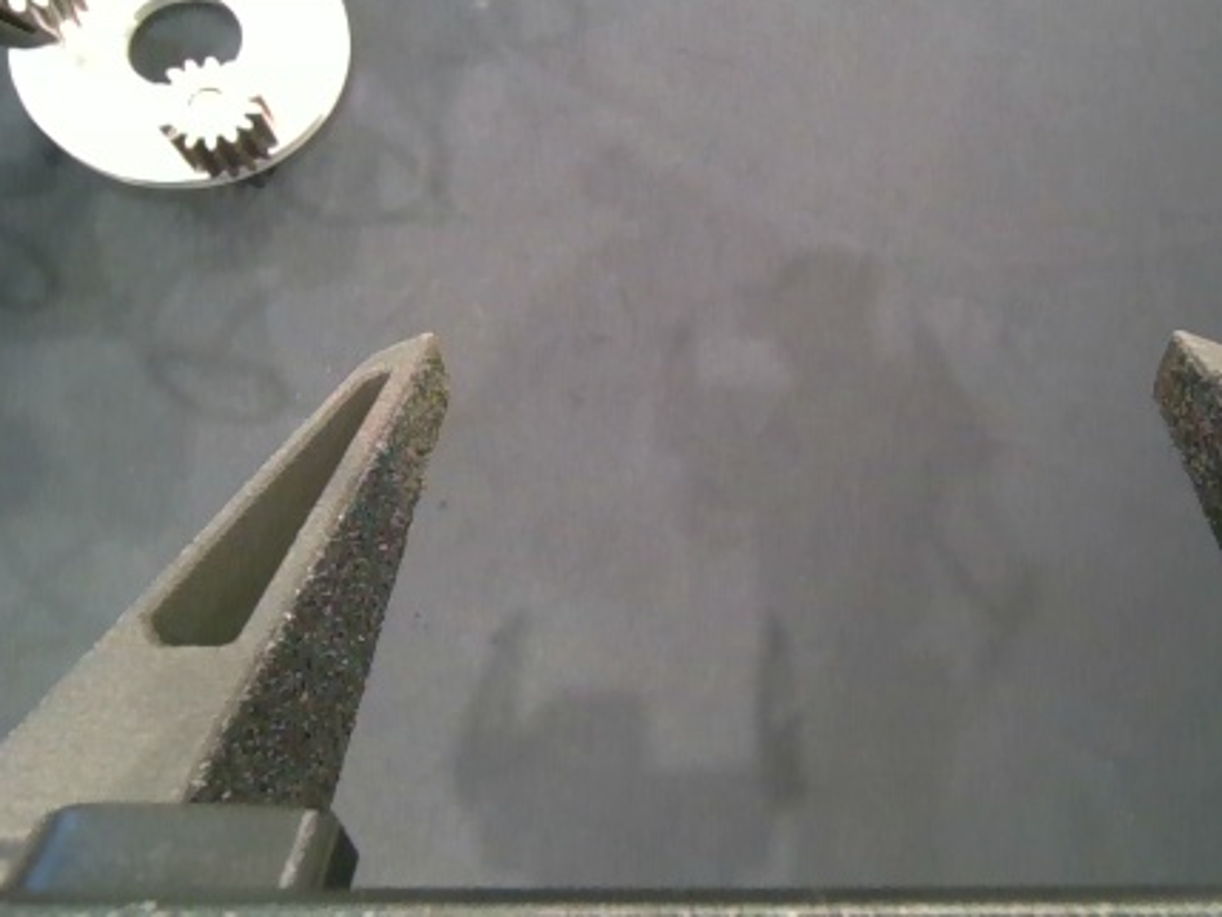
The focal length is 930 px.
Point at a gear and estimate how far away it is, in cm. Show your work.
Position in the image: (220, 132)
Edges: (179, 153), (241, 91)
Apparent size = sqrt((241 - 179)**2 + (153 - 91)**2) = 88 px
Actual size ~ 3.6 cm
Depth = focal length * actual size / apparent size = 930 * 3.6 / 88 = 38.0 cm
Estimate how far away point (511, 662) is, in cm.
36.9
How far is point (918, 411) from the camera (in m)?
0.42
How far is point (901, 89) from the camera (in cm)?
46.1
